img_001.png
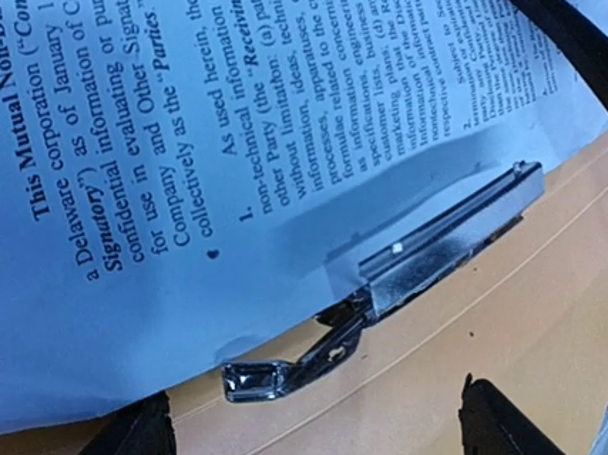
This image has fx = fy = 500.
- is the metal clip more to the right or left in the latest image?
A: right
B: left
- A
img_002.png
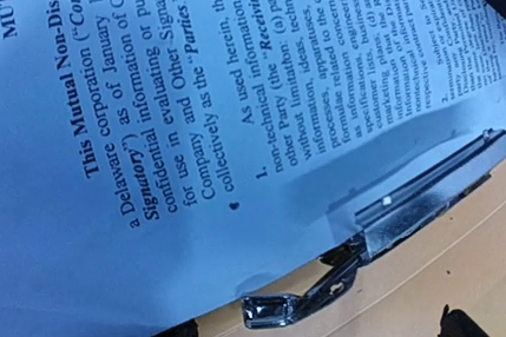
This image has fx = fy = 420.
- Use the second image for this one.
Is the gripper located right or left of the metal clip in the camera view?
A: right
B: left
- B
